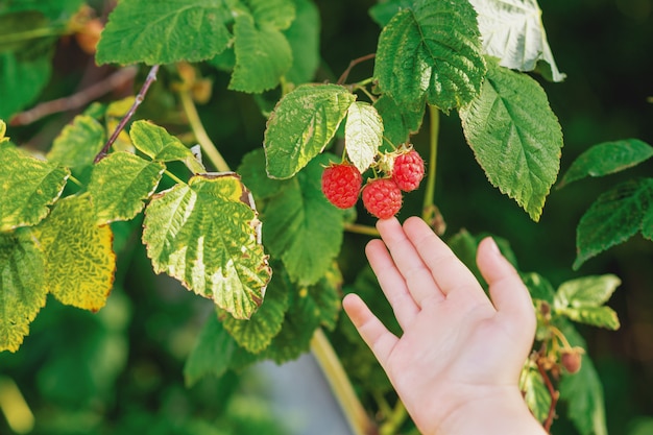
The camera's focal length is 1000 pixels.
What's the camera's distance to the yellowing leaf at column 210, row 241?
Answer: Roughly 15.6 inches.
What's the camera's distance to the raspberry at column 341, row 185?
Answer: Roughly 16.3 inches.
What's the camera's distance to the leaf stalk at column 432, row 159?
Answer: Roughly 18.8 inches.
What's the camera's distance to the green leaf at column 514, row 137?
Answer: Roughly 16.1 inches.
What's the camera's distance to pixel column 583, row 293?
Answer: Roughly 21.0 inches.
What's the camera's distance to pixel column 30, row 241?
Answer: Roughly 16.3 inches.
